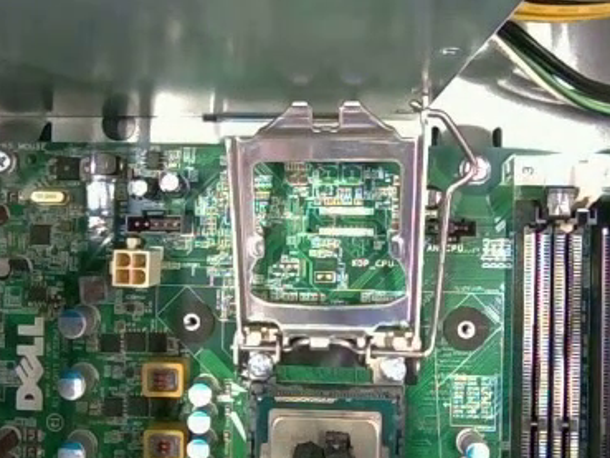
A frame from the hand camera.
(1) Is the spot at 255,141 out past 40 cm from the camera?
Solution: Nope
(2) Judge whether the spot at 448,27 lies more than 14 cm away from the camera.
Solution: Nope
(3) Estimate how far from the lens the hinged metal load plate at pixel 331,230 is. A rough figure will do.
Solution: 18 cm
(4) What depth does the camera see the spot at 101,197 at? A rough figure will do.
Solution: 18 cm
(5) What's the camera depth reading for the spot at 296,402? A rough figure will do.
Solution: 17 cm
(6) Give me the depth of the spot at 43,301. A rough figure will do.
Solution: 18 cm
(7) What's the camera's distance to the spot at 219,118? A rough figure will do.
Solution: 19 cm
